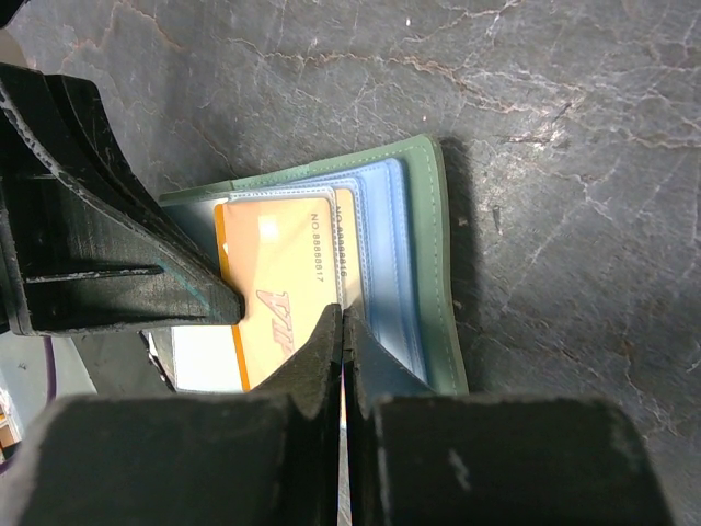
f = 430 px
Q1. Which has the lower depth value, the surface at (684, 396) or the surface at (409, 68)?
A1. surface at (684, 396)

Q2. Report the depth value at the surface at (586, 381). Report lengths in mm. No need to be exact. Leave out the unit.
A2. 114

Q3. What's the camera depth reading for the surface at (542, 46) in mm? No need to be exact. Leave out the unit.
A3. 107

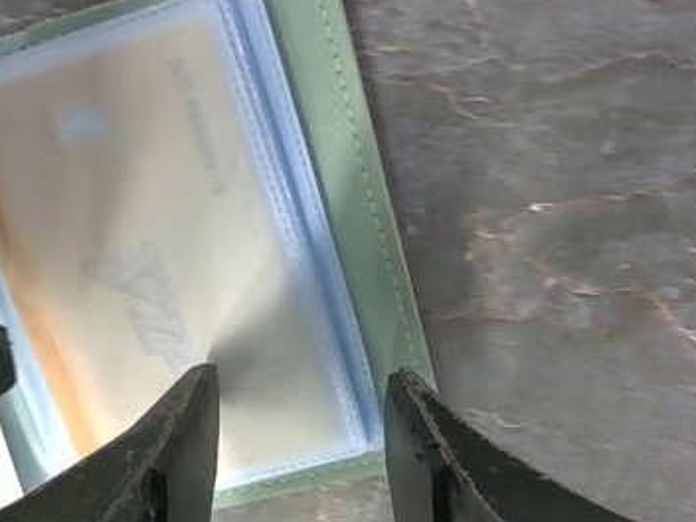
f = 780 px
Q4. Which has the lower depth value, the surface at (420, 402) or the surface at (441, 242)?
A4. surface at (420, 402)

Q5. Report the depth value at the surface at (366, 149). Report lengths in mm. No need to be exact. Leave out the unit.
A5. 151

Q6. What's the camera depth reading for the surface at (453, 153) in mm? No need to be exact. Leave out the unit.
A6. 151

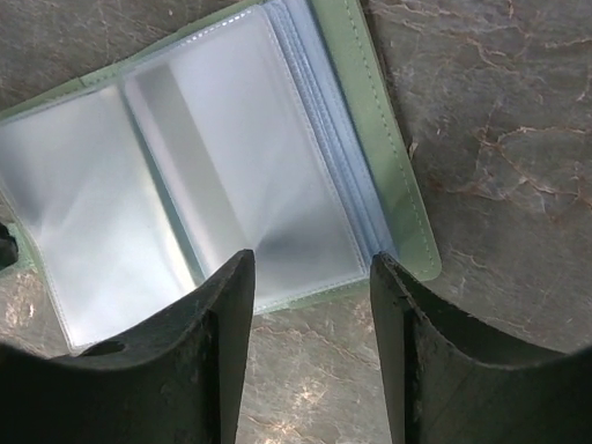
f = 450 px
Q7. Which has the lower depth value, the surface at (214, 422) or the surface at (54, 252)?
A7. surface at (214, 422)

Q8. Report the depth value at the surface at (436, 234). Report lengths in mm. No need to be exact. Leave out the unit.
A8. 149

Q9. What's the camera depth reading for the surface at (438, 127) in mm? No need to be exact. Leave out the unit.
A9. 138

